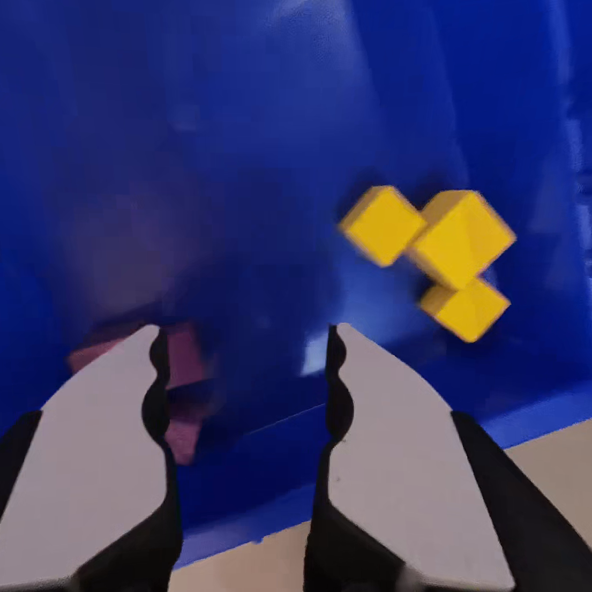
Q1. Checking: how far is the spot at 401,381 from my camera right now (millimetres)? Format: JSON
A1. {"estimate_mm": 101}

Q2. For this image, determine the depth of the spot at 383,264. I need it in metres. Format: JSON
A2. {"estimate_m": 0.165}

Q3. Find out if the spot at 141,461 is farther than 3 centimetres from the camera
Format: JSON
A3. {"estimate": true}

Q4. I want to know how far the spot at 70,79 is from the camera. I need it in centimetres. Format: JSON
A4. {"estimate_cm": 16.0}

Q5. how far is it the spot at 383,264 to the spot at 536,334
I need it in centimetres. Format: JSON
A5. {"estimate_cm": 6.8}

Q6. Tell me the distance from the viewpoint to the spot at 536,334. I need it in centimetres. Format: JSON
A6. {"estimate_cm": 17.9}

